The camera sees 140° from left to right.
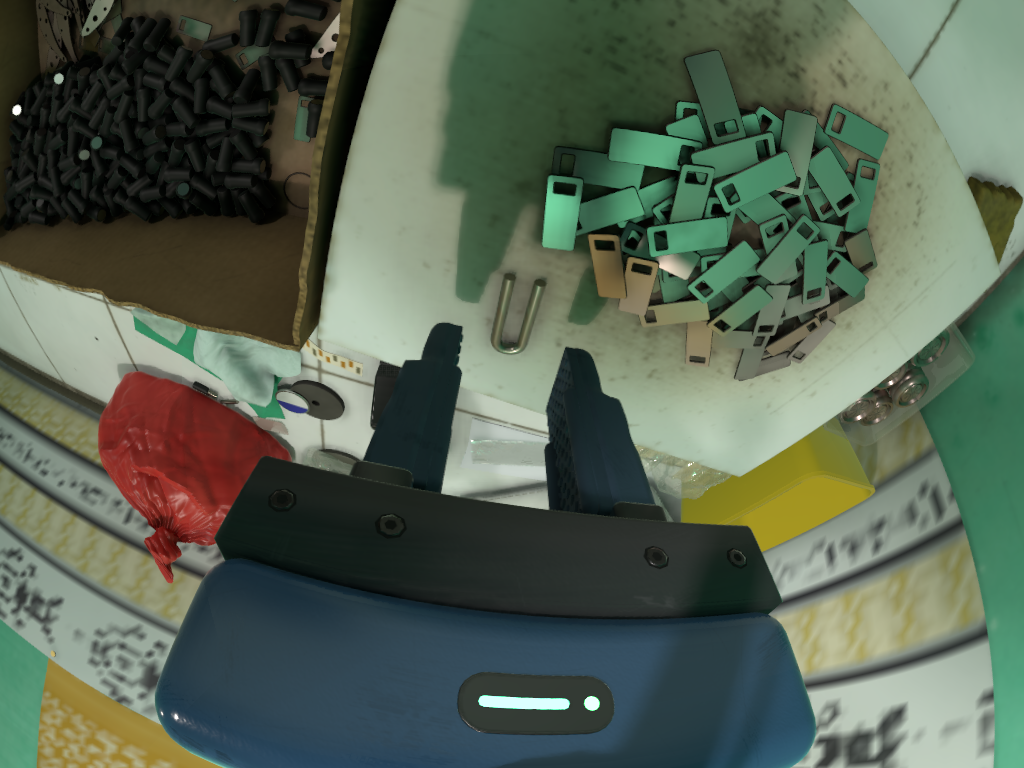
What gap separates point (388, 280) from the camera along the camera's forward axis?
6.55 inches

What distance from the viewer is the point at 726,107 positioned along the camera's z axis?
97 mm

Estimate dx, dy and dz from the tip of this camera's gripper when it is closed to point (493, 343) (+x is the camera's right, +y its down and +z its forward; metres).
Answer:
(-0.006, -0.012, 0.031)

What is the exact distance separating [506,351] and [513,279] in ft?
0.130

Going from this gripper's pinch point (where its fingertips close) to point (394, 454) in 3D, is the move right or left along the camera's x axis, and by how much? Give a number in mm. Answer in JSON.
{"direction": "left", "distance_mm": 23}

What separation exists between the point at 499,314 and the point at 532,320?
0.046 feet

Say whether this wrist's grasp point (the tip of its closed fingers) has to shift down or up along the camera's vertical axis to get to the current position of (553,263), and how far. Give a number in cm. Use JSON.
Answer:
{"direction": "up", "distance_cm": 4.0}

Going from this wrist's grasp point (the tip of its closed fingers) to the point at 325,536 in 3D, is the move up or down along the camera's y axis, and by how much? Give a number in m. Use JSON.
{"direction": "down", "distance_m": 0.028}

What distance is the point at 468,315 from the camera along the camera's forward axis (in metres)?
0.179

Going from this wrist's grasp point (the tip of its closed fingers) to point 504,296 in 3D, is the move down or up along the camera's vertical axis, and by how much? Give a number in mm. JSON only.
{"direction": "up", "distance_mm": 29}

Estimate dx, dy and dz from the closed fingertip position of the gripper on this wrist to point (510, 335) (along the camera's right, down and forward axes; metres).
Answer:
(0.001, -0.016, 0.033)

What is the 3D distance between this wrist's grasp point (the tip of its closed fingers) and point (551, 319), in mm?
38

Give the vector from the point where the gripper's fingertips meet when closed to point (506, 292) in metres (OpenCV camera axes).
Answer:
(0.000, -0.030, 0.008)

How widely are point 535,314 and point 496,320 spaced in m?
0.017

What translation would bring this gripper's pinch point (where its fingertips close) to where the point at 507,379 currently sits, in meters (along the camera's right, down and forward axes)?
(0.000, 0.003, 0.057)

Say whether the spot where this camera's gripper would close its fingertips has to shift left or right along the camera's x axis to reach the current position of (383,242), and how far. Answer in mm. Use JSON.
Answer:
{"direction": "left", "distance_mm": 48}

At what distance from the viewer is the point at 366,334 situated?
192 mm

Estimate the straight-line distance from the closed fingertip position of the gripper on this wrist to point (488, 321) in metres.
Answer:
0.036

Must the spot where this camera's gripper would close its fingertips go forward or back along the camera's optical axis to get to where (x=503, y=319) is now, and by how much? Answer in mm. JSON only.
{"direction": "forward", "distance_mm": 20}

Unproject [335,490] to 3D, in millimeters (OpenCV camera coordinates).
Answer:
(-28, 17, 61)
